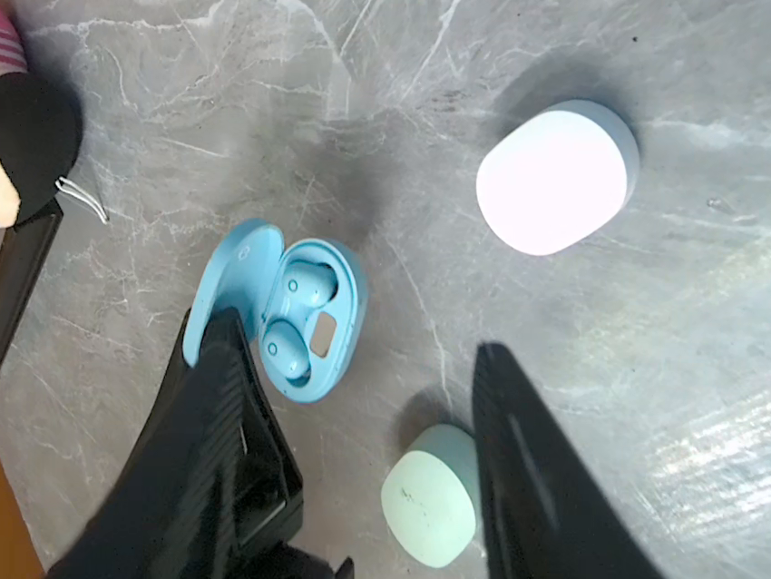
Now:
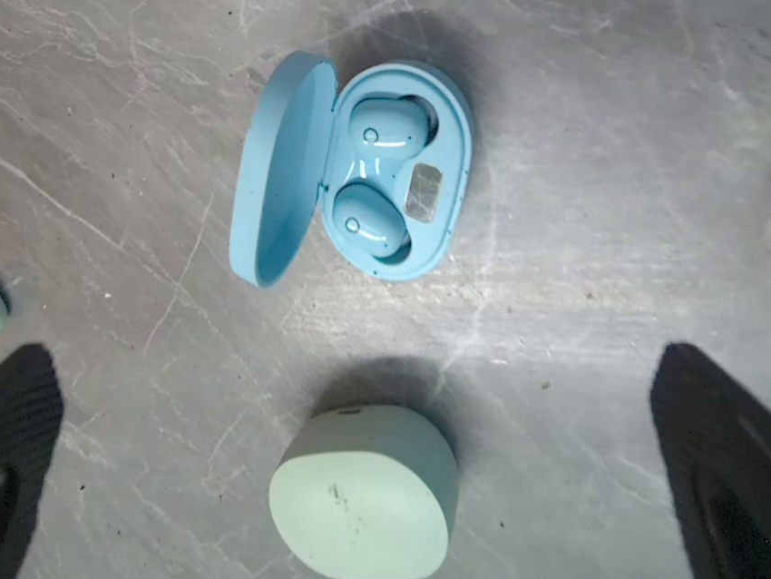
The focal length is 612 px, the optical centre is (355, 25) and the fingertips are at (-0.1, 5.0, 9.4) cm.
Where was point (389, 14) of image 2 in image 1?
[312, 191]
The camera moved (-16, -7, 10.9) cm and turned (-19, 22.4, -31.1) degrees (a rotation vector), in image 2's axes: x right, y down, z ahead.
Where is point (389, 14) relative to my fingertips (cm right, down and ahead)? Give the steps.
Match in image 1: (312, 191)
Lens distortion: small
Corrected for the turn = (312, 191) rotated by (19, -22.4, 31.1) degrees = (31, -121)
Disparity in x = 31 - 389 = -358 px
Pixels from centre = 31 - 355 = -324 px
Depth = (focal length * move right - pixels from centre * move ahead) / disparity = (612 * (-16) - (-324) * 10.9) / (-358) = (-9792 - (-3531.6)) / (-358) = -6260.4 / (-358) = 17.5 cm
Right of the camera = (x - centre x) * depth / focal length = (389 - 355) * 17.5 / 612 = 1.0 cm
Down from the camera = (y - centre y) * depth / focal length = (14 - 25) * 17.5 / 612 = -0.3 cm
Offset = (right, down, depth) - fingertips = (1.0, -0.3, 17.5) - (-0.1, 5.0, 9.4) = (1.1, -5.3, 8.1) cm
Would closing now pinch that exact spot? no
